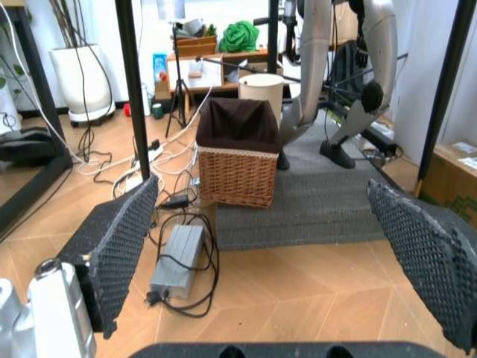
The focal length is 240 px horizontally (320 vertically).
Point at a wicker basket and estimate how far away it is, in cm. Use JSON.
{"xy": [237, 177], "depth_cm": 93.8}
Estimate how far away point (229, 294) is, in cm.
84.3
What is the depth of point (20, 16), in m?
1.262
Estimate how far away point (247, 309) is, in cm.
79.9
